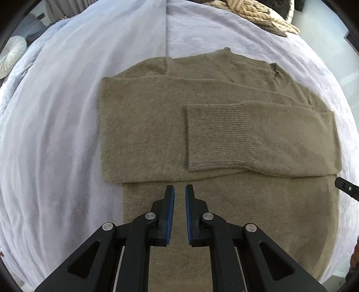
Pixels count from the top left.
From the camera, the sweater at 143,125 is more distant than the spot at 167,212 by 8.1 cm.
In camera coordinates, the spot at 145,73 has a depth of 18.2 cm.
The distance of the sweater at 143,125 from the spot at 171,105 is about 4.4 cm.
The spot at 159,60 lies at roughly 18.6 cm from the camera.
In this image, the depth of the spot at 171,105 is roughly 16.8 cm.
The camera depth at the spot at 72,97 is 16.0 cm.
